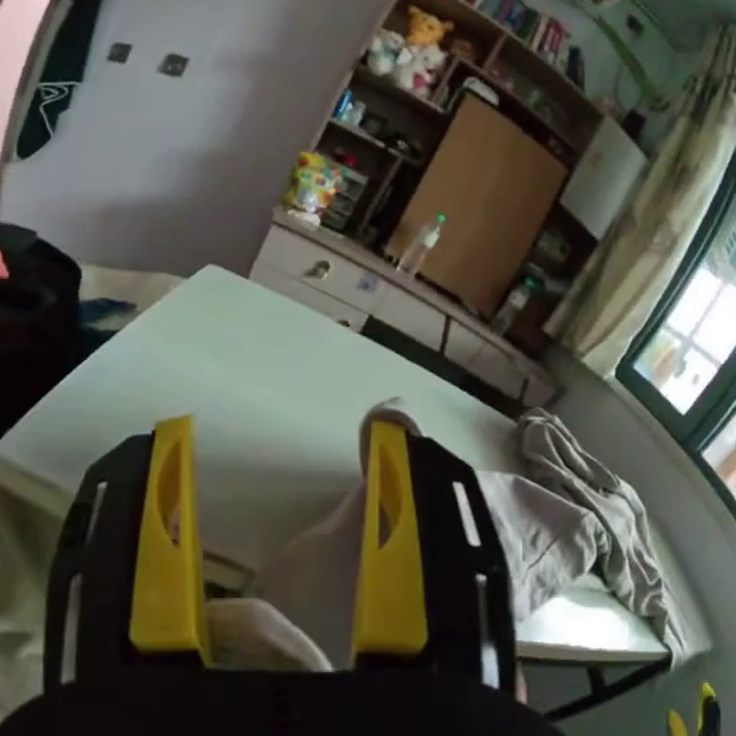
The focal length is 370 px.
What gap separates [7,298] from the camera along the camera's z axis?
0.411m

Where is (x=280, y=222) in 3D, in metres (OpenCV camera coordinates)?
(-0.255, -0.458, 1.104)

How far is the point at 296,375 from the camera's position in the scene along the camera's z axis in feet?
1.193

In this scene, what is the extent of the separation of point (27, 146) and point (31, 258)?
1.327m

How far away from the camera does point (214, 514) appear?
183mm

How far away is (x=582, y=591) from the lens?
13.55 inches

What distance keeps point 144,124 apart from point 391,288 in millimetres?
1314

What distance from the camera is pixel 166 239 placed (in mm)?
1513

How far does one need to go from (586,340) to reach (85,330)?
1500 mm

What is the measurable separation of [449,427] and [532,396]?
4.001 ft

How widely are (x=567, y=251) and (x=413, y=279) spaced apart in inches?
34.50

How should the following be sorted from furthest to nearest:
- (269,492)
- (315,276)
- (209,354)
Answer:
(315,276)
(209,354)
(269,492)

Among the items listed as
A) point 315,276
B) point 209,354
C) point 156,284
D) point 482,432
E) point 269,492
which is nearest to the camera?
point 269,492

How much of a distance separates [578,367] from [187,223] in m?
1.809

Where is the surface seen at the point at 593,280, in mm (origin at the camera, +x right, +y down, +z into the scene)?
(943, -376, 1421)

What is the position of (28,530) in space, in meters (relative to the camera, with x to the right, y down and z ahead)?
(-0.303, 0.141, 0.221)

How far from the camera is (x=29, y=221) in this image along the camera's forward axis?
131.9cm

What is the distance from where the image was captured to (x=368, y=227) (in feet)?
4.858

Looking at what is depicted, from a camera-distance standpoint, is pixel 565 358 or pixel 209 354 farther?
pixel 565 358

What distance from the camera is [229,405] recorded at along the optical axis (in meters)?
0.269

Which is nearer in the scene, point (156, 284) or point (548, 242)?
point (156, 284)

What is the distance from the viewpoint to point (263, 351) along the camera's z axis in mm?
367

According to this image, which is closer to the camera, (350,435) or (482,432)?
(350,435)
